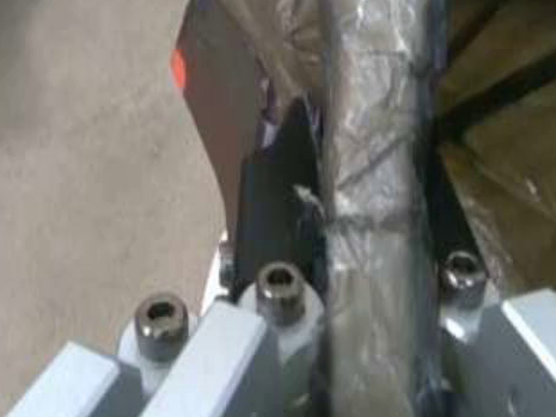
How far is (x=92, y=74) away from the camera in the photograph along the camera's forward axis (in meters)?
0.615

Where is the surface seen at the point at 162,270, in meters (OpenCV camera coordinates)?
(-0.108, 0.042, 0.541)

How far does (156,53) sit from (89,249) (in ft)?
0.604

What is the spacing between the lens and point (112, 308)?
1.722 feet

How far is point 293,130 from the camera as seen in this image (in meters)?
0.129

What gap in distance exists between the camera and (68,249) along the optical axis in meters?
0.542

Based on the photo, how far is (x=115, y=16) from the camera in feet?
2.121

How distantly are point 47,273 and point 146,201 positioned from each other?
10.3cm

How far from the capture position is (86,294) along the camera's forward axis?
52.8 cm

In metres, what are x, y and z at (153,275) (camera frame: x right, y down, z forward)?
(-0.115, 0.045, 0.539)

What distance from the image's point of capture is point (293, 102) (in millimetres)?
134

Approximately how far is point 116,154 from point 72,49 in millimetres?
120

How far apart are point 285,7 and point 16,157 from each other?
511mm

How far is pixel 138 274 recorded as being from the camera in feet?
1.764

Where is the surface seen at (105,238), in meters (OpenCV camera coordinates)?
(-0.163, 0.021, 0.548)

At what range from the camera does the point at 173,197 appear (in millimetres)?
568
